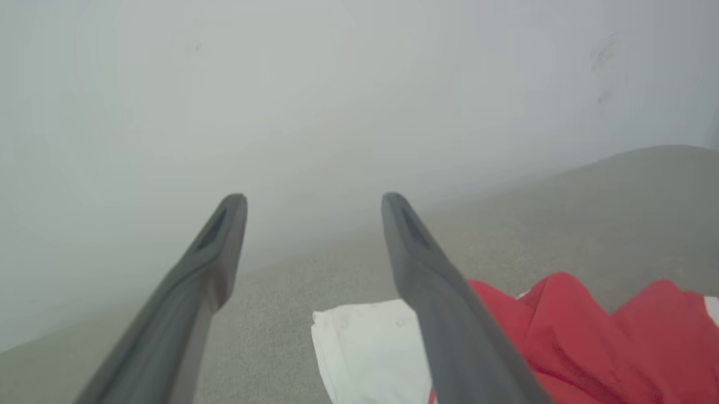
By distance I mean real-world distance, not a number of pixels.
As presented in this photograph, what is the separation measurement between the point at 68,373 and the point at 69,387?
2.2 centimetres

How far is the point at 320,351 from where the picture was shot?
30.4cm

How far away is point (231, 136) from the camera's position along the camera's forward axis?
0.498 meters

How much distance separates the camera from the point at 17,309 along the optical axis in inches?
20.02

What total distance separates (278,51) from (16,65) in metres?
0.337

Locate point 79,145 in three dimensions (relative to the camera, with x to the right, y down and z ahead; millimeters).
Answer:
(-392, -78, 435)

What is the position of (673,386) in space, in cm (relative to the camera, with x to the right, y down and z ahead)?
(18.3, 10.8, 21.1)

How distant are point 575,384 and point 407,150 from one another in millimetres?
439

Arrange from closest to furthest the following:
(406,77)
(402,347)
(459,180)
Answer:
(402,347), (406,77), (459,180)

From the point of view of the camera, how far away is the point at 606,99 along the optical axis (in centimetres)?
70.0

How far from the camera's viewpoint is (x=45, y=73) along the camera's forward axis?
385 millimetres

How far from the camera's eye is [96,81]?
0.409 m

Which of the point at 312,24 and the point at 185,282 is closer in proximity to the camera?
the point at 185,282

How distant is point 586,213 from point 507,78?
277 millimetres

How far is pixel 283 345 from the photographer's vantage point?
1.026 ft

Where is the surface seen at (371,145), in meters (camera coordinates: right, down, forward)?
(0.020, -0.096, 0.579)

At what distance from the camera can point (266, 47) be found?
461 mm

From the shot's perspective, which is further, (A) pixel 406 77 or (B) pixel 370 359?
(A) pixel 406 77

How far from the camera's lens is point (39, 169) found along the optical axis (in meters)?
0.430

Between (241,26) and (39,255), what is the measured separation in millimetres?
469

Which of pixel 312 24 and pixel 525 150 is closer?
pixel 312 24

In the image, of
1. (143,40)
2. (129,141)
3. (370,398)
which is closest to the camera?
(370,398)

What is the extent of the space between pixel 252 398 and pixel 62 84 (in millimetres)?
451
